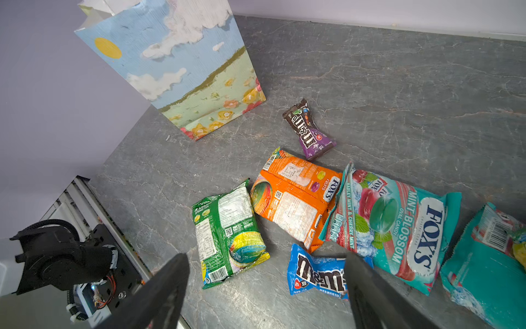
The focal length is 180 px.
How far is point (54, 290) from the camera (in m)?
0.415
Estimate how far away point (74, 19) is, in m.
0.435
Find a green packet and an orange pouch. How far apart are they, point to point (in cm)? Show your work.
Green packet: at (231, 244), depth ≈ 30.7 cm
Orange pouch: at (294, 189), depth ≈ 31.1 cm
Offset in the image plane ≈ 13.8 cm
Depth offset = 31.1 − 30.7 = 0.4 cm
Distance = √(offset in the image plane² + depth offset²) = √(13.8² + 0.4²) = 13.8 cm
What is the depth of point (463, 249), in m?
0.237
